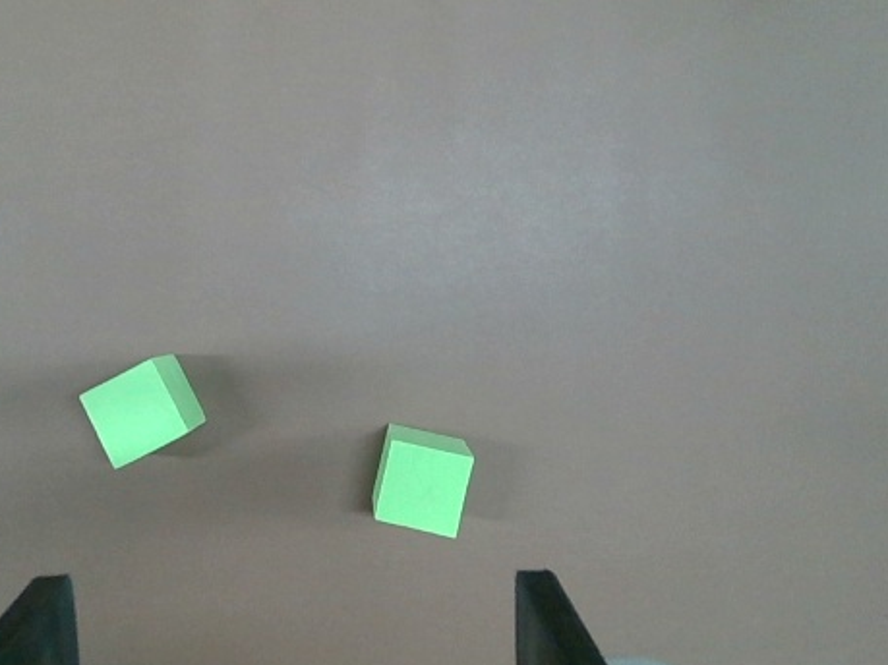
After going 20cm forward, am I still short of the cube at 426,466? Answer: yes
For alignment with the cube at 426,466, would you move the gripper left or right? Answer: Right for the cube at 426,466.
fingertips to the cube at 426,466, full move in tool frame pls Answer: You'd move 7.1cm right, 9.4cm down and 36.0cm forward.
